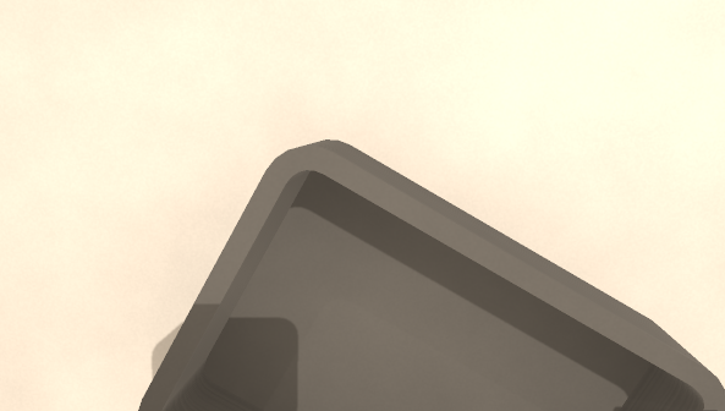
[request] distance camera the spot at pixel (x=93, y=170)
Give it in millimetres.
[reply] 183 millimeters
[request] distance the spot at pixel (x=113, y=407) and the tray @ (x=418, y=366)
Give it in millimetres.
[reply] 89 millimeters
[request] Report the depth value at the tray @ (x=418, y=366). Give it in millimetres.
[reply] 180 millimeters
